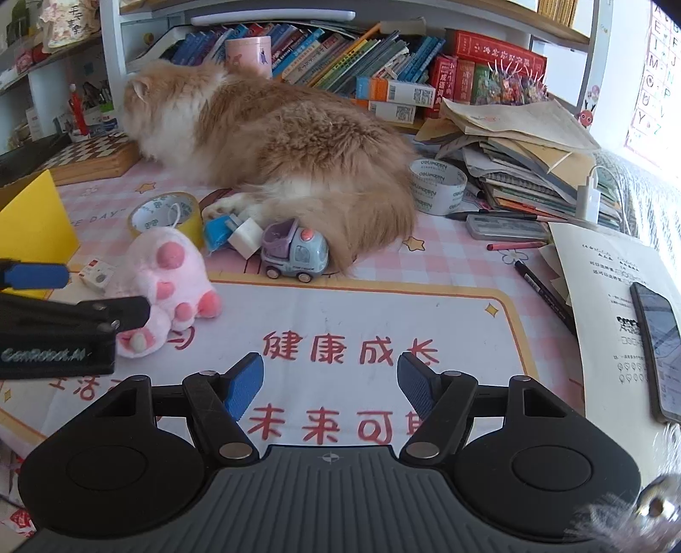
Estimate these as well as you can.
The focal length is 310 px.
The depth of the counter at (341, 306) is 0.268m.
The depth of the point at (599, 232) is 0.280m.
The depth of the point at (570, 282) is 0.239m.
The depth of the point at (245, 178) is 0.359m.
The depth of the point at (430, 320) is 0.259m.
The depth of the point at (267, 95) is 0.393m.
